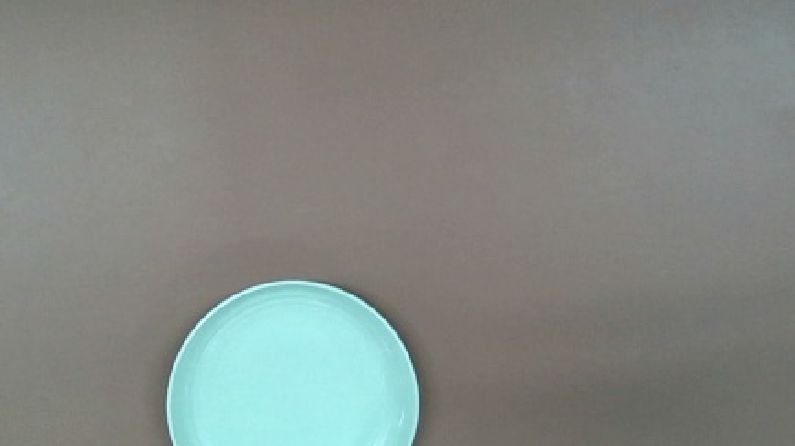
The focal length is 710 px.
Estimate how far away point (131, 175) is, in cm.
57.6
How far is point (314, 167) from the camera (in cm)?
57.9
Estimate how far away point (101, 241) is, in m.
0.577
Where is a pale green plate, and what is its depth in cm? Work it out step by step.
Position in the image: (291, 393)
Opposite edges: (167, 405), (417, 405)
Apparent size = 417 - 167 = 250 px
Physical size ~ 19.7 cm
Depth = focal length * physical size / apparent size = 710 * 19.7 / 250 = 55.9 cm
